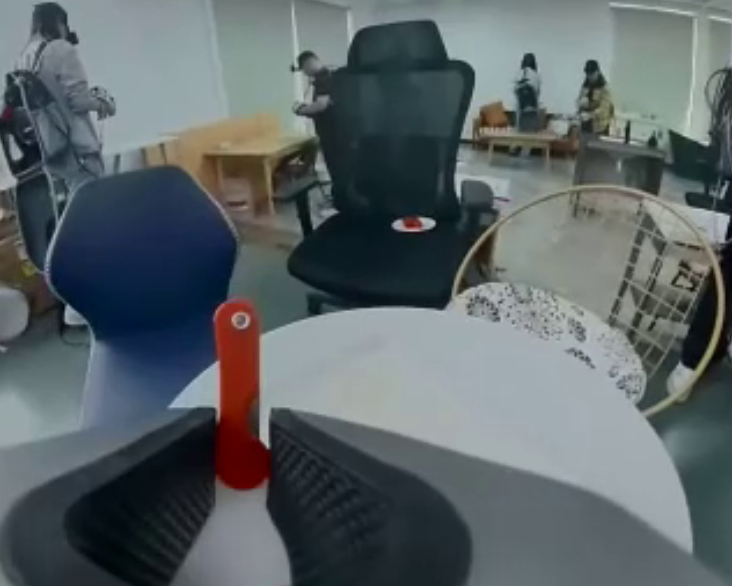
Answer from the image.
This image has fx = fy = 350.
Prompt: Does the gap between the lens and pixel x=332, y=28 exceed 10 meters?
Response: no

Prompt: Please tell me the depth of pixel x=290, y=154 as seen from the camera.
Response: 3.25 meters

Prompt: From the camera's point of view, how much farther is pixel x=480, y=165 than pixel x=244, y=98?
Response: 1.58 meters

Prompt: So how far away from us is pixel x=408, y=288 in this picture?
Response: 0.98 meters

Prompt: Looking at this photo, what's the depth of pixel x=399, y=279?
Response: 1.01 meters

